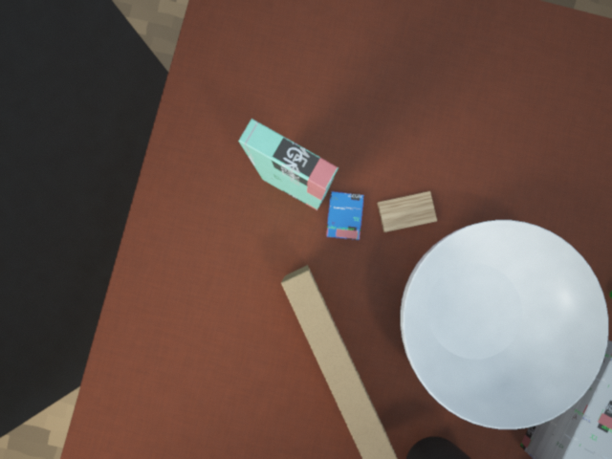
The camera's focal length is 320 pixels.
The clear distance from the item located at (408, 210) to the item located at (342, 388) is 95 millimeters.
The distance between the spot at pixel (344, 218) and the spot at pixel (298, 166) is 144 millimeters.
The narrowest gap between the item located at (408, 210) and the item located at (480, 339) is 31 millimeters.
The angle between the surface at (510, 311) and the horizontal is 0°.
